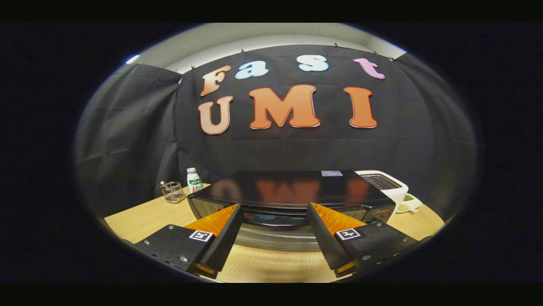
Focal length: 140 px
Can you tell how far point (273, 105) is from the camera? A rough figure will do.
68cm
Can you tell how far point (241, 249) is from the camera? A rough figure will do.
25cm
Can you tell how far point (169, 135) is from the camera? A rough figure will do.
89cm
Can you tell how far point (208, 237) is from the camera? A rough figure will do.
7cm
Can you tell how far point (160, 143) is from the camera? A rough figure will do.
83cm
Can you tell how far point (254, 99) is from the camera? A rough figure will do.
70cm
